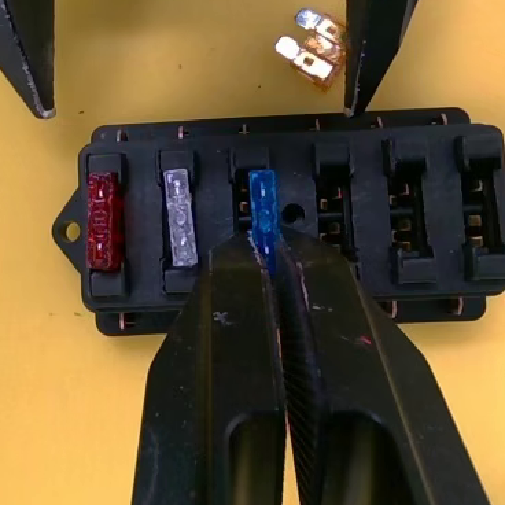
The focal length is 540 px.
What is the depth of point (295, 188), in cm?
11.0
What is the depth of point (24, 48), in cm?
10.8
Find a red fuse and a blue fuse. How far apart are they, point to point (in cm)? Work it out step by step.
Red fuse: at (103, 222), depth: about 10.6 cm
Blue fuse: at (261, 203), depth: about 10.2 cm
Gap across the image: about 3.1 cm
Depth gap = 10.6 - 10.2 = 0.4 cm
Distance = sqrt(gap across the image^2 + depth gap^2) = sqrt(3.1^2 + 0.4^2) = 3.1 cm
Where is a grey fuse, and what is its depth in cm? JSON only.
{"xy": [177, 217], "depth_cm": 10.7}
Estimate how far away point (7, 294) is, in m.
0.13
